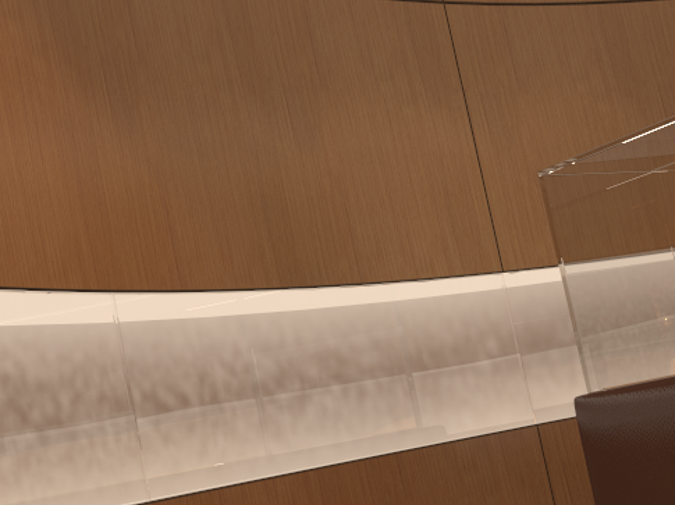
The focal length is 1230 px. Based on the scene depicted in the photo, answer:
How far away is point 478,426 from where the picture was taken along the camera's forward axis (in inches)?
122

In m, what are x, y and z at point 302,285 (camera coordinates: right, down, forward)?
(-0.08, 0.08, 2.79)

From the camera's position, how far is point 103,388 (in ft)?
7.31

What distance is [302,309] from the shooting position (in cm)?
278

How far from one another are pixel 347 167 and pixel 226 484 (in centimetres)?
91

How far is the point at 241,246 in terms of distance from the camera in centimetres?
267

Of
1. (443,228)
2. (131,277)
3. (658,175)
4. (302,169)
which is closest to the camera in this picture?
(131,277)

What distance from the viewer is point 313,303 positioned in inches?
111

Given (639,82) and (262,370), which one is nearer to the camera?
(262,370)

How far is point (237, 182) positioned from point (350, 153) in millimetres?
408

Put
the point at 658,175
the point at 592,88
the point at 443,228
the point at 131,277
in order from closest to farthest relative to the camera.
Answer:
the point at 131,277 → the point at 658,175 → the point at 443,228 → the point at 592,88

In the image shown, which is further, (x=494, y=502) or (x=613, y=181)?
(x=494, y=502)

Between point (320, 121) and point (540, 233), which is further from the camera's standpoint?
point (540, 233)

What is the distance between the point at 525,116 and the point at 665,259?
984 millimetres

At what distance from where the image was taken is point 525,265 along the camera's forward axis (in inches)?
131

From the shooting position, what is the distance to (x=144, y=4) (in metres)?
2.63

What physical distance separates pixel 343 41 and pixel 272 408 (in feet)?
3.28

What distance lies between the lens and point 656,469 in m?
2.55

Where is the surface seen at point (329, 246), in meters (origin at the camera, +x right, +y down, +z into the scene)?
(-0.02, -0.01, 2.89)

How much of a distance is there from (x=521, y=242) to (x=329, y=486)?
974mm

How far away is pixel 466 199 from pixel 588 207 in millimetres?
589

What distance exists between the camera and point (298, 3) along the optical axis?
9.97ft

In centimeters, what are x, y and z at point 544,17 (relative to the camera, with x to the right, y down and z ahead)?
(58, -66, 358)
